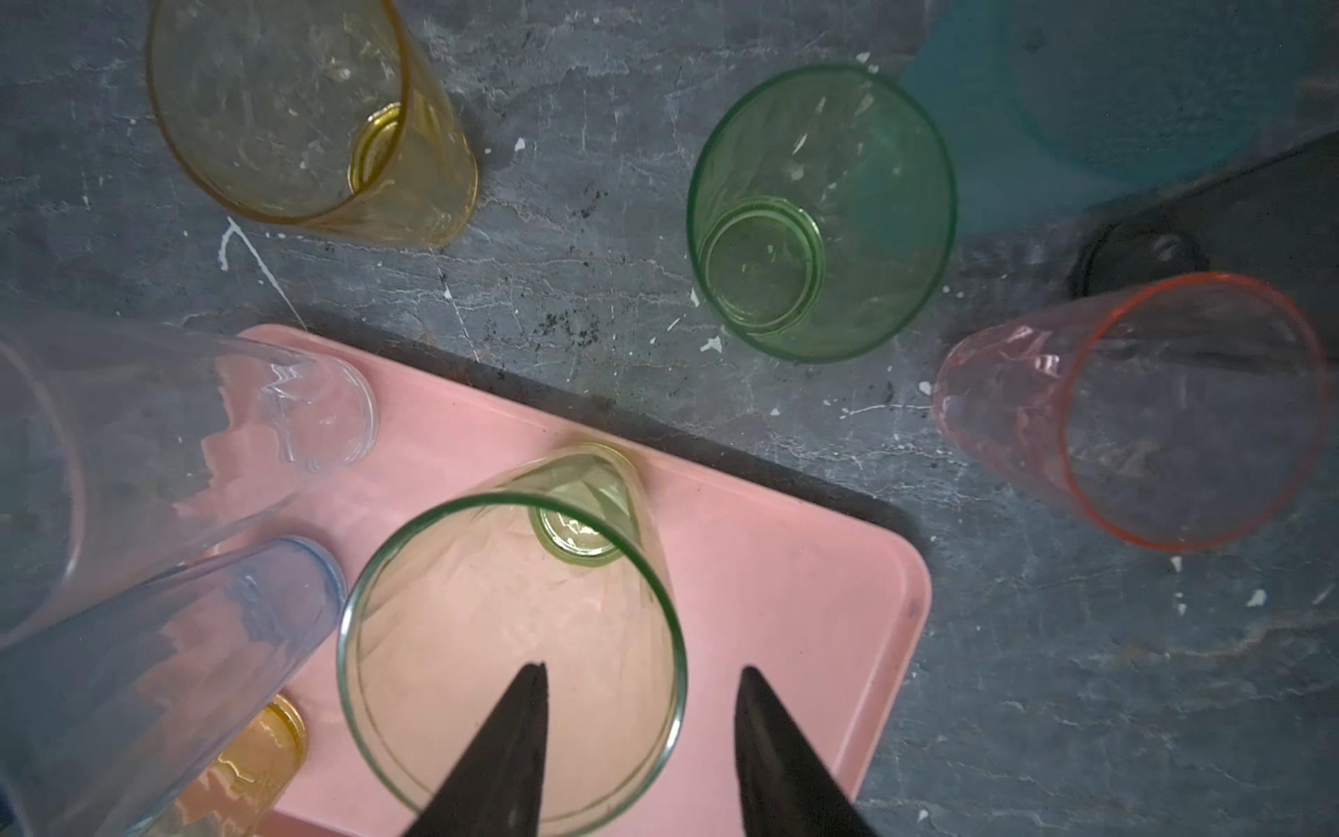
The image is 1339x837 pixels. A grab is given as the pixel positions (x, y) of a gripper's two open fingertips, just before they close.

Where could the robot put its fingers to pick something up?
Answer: [[635, 193], [769, 220]]

